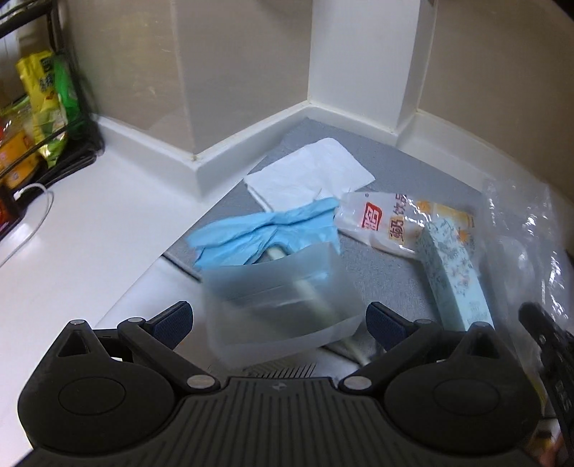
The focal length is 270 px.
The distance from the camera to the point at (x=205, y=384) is 60 millimetres.
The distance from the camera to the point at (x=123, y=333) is 80 millimetres.
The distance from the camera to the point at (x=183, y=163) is 276 millimetres.
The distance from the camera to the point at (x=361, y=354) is 187 millimetres.
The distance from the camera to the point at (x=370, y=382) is 60 millimetres.
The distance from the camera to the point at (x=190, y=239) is 223 millimetres.
